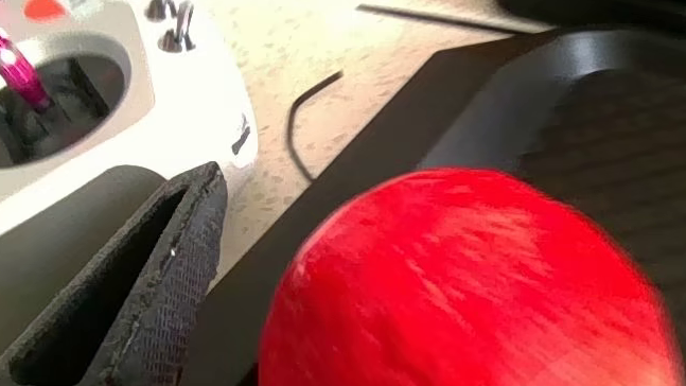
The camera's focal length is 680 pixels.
**Which would the camera see as farther away: the spot at (106, 379) or the spot at (236, 370)?**
the spot at (236, 370)

**Which would the camera see as farther away: the spot at (433, 155) or the spot at (107, 372)?**
the spot at (433, 155)

**What distance separates the spot at (527, 171) from the camera in inches?**
about 8.8 inches

**I'm wondering how far the spot at (527, 171) is from the spot at (236, 370). [inches]**
about 4.5 inches

**How far does the camera sit from the spot at (364, 170) in inches?**
about 8.4 inches

**How far is the spot at (106, 379) from the spot at (364, 170) in inches?**
about 5.5 inches

**I'd like to know the distance between the spot at (433, 155) and the spot at (107, 372). [inches]**
about 5.8 inches

